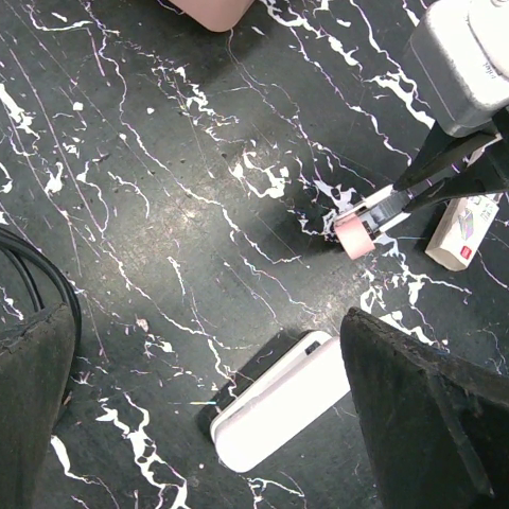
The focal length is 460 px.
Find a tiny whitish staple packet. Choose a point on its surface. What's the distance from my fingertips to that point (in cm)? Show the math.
Where the fingertips would meet: at (205, 313), depth ≈ 14.9 cm
Tiny whitish staple packet: at (467, 222), depth ≈ 32.8 cm
Forward = object depth - fingertip depth = 32.8 - 14.9 = 17.9 cm
Right of the fingertips ≈ 18.5 cm
Down from the fingertips ≈ -4.4 cm
Total distance = √(forward² + right² + down²) = √(17.9² + 18.5² + (-4.4)²) = 26.1 cm
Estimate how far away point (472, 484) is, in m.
0.074
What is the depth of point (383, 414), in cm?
11.1
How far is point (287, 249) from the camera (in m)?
0.326
